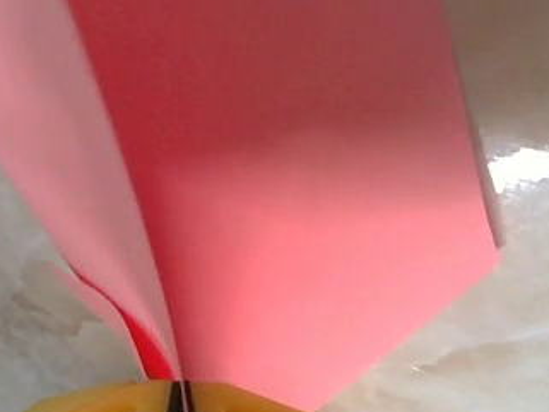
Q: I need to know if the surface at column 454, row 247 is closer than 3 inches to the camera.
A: Nope.
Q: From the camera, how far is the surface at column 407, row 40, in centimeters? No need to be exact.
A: 9 centimeters.
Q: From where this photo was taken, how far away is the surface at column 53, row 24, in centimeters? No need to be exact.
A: 11 centimeters.
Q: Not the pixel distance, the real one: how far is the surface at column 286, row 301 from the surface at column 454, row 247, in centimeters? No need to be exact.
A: 3 centimeters.
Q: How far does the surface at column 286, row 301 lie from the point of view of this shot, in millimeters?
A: 129 millimeters.
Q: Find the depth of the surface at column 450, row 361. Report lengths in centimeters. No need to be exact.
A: 13 centimeters.
